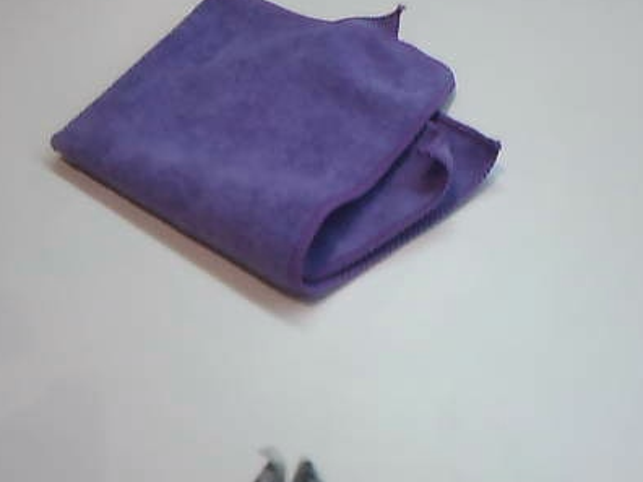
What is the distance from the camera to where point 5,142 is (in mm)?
385

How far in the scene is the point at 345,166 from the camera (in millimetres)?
335

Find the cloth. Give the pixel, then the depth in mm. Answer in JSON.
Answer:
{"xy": [273, 135], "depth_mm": 353}

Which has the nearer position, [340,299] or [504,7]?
[340,299]

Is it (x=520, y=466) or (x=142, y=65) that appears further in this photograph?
(x=142, y=65)

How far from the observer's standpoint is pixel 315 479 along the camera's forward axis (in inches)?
9.77

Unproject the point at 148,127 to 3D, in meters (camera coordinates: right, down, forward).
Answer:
(-0.083, -0.055, 0.357)

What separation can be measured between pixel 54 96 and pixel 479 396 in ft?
0.928

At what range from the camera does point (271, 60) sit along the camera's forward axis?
1.258ft

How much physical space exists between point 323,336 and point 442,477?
6.9 cm

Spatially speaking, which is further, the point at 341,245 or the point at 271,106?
the point at 271,106

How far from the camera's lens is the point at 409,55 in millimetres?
376

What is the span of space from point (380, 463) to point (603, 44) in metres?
0.270

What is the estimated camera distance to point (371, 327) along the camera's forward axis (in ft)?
0.940

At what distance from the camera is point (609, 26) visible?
0.406 metres

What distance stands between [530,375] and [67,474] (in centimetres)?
16.1

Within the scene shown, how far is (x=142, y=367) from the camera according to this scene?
11.21 inches

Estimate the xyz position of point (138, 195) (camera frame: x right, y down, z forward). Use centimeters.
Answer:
(-8.1, -2.1, 33.4)
